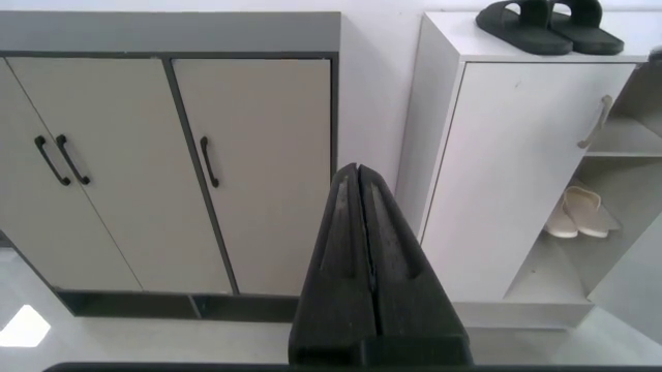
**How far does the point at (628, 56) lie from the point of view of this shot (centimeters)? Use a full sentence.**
From the lens, the point at (628, 56) is about 45.5 cm away.

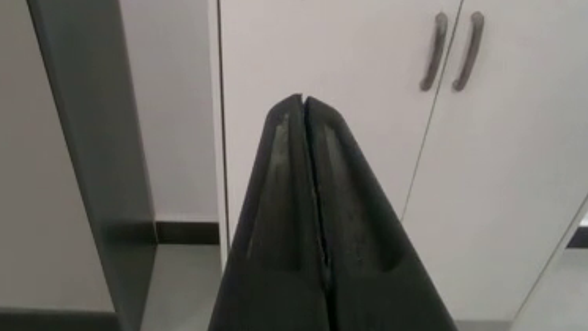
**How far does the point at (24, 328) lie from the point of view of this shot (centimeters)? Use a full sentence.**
From the lens, the point at (24, 328) is about 89.4 cm away.

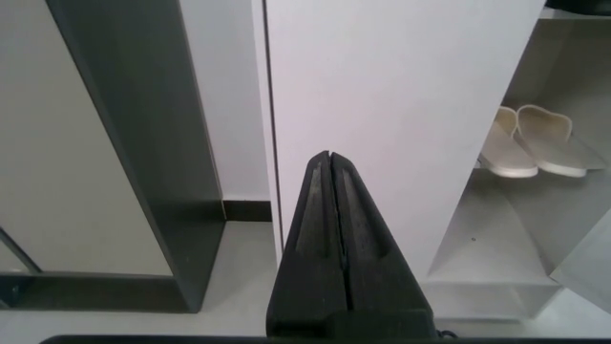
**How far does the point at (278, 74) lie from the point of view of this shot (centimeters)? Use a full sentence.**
From the lens, the point at (278, 74) is about 30.6 cm away.

